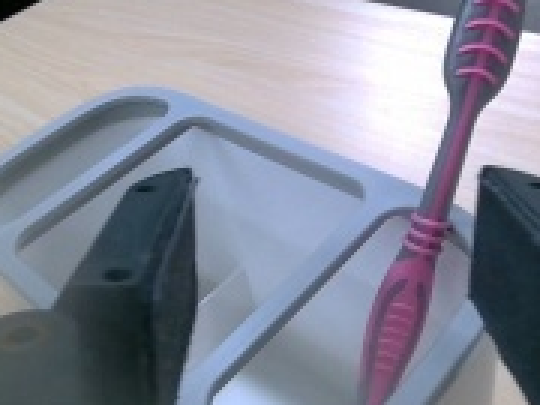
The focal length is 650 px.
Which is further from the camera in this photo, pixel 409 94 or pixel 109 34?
pixel 109 34

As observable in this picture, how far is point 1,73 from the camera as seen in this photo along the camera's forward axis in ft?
1.69

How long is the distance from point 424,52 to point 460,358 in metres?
0.32

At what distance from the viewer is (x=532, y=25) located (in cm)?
159.0

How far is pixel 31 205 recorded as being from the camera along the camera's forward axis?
0.683 feet

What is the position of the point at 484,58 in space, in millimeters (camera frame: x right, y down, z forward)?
(47, -32, 142)

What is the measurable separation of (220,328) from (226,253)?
1.13 inches

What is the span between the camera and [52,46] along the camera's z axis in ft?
1.75

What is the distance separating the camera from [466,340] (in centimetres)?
12.0

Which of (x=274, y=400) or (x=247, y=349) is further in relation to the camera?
(x=274, y=400)

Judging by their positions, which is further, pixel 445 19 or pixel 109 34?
pixel 109 34

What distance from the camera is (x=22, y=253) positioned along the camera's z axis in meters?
0.17

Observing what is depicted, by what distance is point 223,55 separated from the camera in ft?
1.52

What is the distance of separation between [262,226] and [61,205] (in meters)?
0.07

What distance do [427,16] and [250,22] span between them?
0.436 ft

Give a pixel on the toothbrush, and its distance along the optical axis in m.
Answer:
(439,226), 0.131 m

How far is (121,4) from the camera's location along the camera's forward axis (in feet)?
1.87

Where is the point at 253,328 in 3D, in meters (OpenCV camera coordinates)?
(-0.003, 0.026, 0.134)
